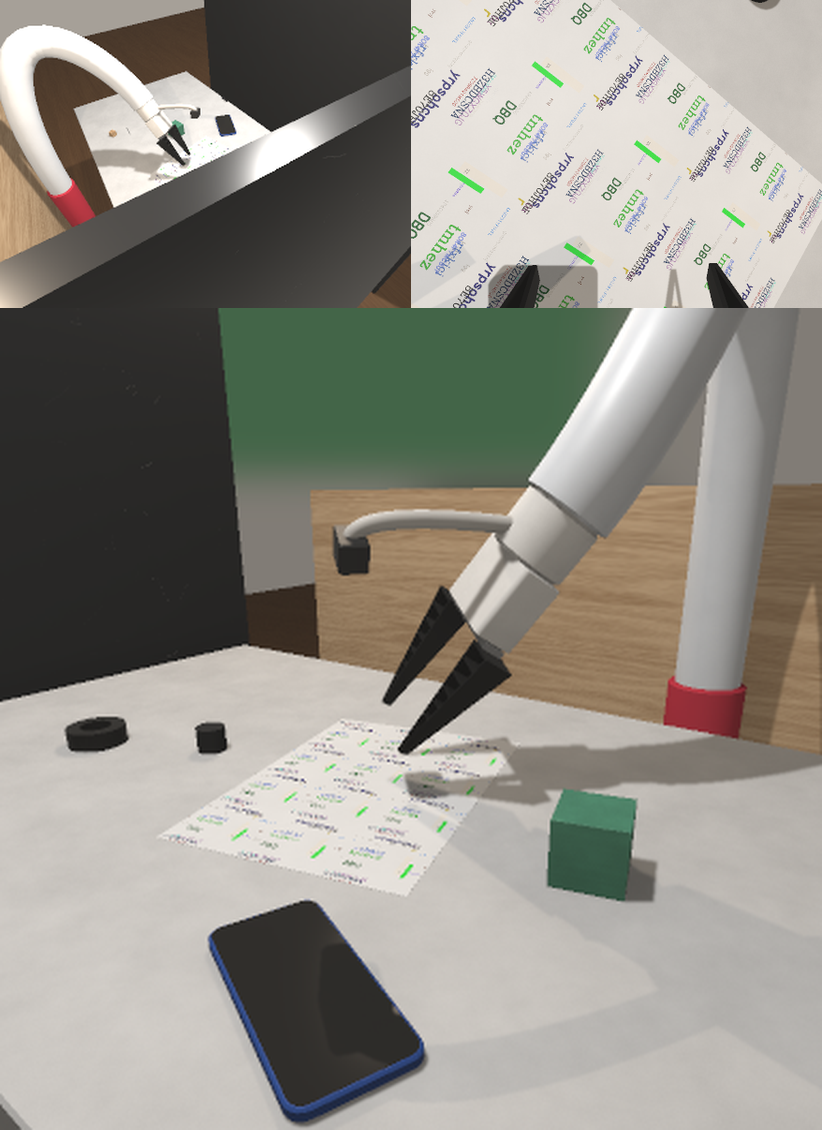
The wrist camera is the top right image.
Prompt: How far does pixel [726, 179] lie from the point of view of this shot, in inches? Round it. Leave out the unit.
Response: 9

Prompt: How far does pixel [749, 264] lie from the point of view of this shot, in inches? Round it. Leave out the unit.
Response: 9

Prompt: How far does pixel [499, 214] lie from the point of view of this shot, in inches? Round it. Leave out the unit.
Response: 7

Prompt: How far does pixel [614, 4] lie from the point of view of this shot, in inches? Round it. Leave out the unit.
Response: 8

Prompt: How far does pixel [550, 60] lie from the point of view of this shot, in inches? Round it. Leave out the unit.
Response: 8

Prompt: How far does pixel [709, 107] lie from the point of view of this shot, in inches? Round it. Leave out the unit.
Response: 9

